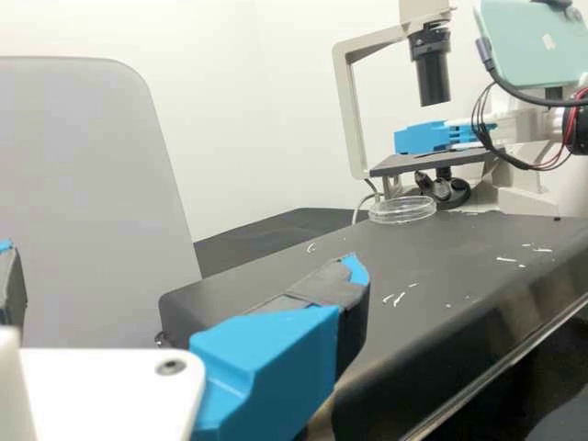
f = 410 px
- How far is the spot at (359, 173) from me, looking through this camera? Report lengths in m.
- Around 0.720 meters.
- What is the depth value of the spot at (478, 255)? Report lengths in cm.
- Around 35.0 centimeters.
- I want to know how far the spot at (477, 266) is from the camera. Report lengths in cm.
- Around 32.9 centimeters.
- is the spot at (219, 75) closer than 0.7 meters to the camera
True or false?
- False.
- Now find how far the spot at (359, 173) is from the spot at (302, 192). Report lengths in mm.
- Around 703 millimeters.
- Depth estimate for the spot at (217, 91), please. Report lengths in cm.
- Around 126.9 centimeters.
